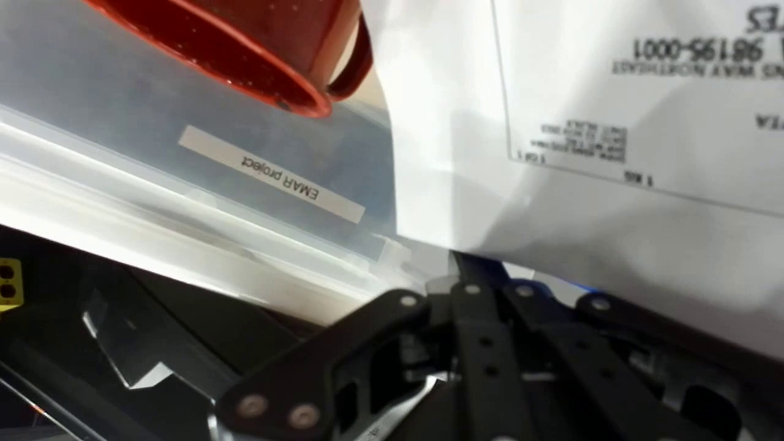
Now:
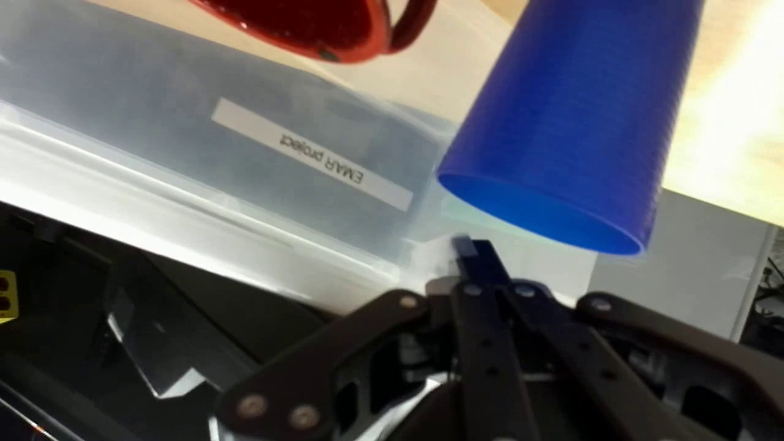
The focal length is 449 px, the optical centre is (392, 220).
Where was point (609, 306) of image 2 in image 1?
on the gripper
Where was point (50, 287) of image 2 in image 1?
[53, 275]
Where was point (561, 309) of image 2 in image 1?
on the gripper
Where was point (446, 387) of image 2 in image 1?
on the gripper
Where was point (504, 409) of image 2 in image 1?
on the gripper
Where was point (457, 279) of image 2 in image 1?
on the gripper
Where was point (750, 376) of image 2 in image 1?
on the gripper
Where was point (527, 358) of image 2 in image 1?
on the gripper
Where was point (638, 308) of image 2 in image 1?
on the gripper
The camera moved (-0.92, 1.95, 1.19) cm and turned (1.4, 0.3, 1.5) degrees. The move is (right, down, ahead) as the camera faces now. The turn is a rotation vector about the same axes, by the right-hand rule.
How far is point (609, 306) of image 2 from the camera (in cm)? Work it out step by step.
Match in image 1: it moves with the camera, so can't triangulate
Estimated depth: about 11.7 cm
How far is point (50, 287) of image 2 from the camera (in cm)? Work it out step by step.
Match in image 1: (53, 275)
Lens distortion: small
With the camera's turn undone = (53, 275) rotated by (-1.4, -0.3, -1.5) degrees = (50, 295)
Parallax in y = 295 - 287 = 8 px, too small to triangulate
Estimated depth: about 88.0 cm
